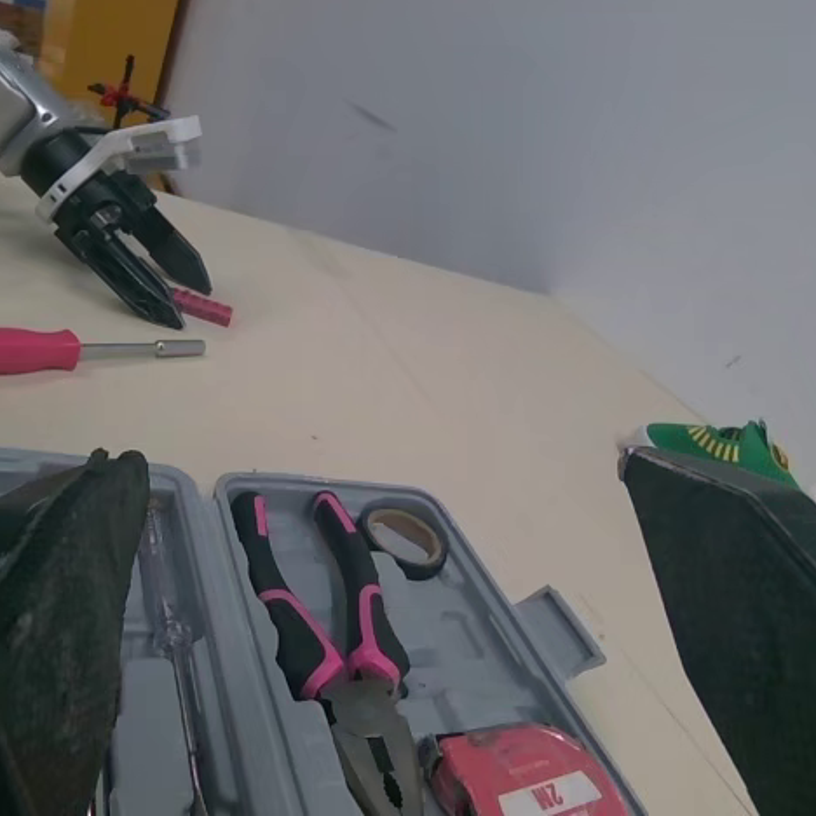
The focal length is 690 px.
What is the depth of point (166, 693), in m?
0.203
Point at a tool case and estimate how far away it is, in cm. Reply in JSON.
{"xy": [494, 663], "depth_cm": 27.1}
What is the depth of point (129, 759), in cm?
18.3
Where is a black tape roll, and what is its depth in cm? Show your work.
Pixel: (382, 515)
Edges: (367, 509), (441, 567)
Size in pixels = √((441 − 367)² + (567 − 509)²) = 94 px
Actual size ≈ 4.3 cm
Depth = focal length × actual size ÷ size in pixels = 690 × 4.3 ÷ 94 = 31.6 cm
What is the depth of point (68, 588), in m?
0.069
